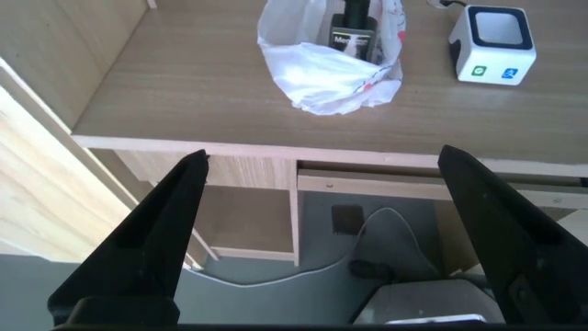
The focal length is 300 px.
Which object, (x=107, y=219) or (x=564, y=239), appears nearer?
(x=564, y=239)

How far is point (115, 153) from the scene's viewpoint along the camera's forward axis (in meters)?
0.505

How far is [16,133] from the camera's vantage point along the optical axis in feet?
1.313

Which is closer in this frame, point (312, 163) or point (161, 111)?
point (161, 111)

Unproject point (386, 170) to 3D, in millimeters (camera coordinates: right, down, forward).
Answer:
(150, -6, 509)

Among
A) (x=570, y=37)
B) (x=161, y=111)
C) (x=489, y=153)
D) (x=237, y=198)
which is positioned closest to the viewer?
(x=489, y=153)

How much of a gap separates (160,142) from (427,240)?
0.945 metres

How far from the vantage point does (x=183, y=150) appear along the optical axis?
1.397 ft

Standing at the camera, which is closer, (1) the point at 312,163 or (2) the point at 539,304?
(2) the point at 539,304

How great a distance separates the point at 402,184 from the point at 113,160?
0.486m

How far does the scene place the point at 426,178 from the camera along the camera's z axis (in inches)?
19.94

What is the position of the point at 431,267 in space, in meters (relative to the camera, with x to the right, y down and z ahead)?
(0.446, 0.306, 1.008)

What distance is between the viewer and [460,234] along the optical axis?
0.942m

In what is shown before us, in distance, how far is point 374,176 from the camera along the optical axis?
0.506 m

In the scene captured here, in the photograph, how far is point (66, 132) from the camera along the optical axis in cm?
42.0

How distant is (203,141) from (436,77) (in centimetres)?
37.8

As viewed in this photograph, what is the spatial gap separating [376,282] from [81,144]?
0.883 m

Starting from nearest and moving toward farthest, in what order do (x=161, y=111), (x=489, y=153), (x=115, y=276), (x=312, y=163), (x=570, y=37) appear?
(x=115, y=276)
(x=489, y=153)
(x=161, y=111)
(x=312, y=163)
(x=570, y=37)

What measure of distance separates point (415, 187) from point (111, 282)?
504mm

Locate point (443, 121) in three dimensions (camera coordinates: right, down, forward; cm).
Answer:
(21.1, -7.6, 43.7)

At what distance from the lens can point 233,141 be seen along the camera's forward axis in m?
0.413

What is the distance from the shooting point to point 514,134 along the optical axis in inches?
16.79

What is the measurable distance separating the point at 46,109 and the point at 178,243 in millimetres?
410
